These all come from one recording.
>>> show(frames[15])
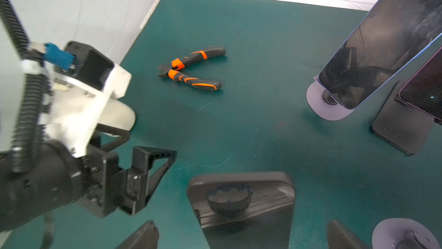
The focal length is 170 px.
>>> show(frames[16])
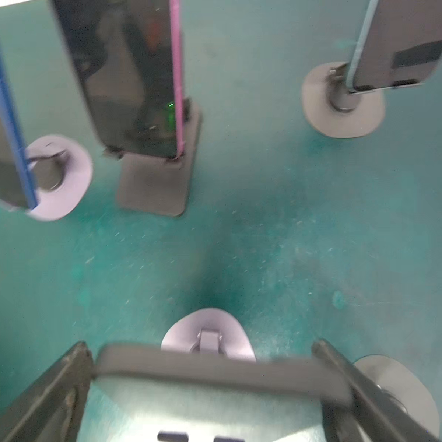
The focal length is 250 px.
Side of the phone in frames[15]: right.
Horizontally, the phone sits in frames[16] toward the left.
